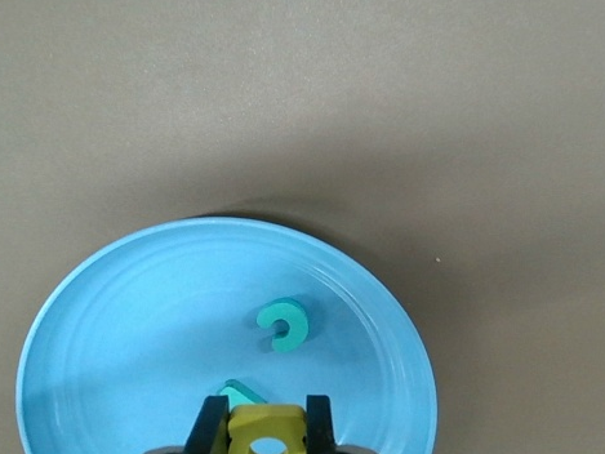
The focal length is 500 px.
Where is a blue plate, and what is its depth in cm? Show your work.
Location: (147, 326)
Edge pixels: (22, 352), (420, 343)
Apparent size = √((420 - 22)² + (352 - 343)²) = 398 px
Real size ≈ 17.9 cm
Depth = focal length × real size / apparent size = 500 × 17.9 / 398 = 22.5 cm
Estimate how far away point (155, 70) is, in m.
0.22
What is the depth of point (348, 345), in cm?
24.1
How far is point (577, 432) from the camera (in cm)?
26.0
